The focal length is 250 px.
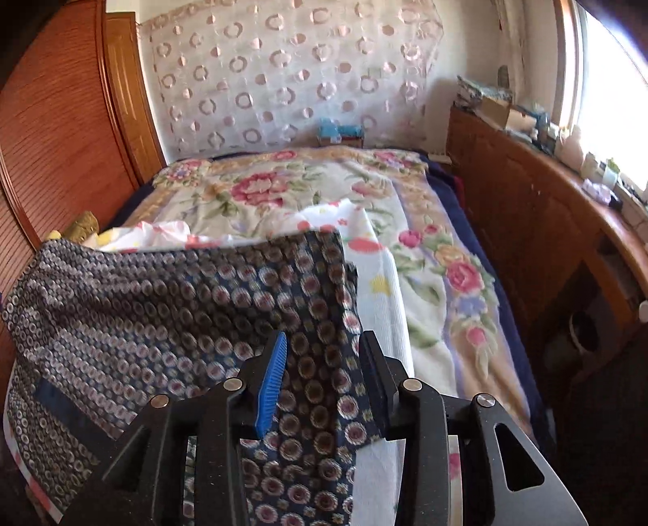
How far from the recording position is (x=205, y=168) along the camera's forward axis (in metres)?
1.150

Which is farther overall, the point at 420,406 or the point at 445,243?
the point at 445,243

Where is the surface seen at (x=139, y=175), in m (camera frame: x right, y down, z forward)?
(-1.044, -0.573, 1.060)

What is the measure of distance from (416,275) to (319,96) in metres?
1.578

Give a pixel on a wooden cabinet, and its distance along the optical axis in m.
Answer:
(526, 211), 0.851 m

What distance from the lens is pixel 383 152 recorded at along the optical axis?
3.771 feet

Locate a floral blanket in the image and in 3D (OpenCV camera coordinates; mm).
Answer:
[283,189], at (-160, -337, 930)

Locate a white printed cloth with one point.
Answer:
(363, 255)

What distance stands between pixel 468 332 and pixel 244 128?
198.2 cm

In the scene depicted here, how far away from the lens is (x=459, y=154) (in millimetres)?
1436

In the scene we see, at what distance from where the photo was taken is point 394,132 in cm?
159.5

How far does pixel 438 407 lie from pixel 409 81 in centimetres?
193.4

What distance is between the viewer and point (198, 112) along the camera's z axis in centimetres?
152.9

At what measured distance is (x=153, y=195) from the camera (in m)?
0.955

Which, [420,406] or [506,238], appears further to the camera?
[506,238]

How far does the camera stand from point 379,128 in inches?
62.52

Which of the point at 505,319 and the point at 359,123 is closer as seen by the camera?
the point at 505,319

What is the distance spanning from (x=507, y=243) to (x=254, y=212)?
3.885 feet

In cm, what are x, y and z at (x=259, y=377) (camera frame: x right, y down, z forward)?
(-2.2, 3.4, 8.0)

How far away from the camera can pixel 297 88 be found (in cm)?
142.5
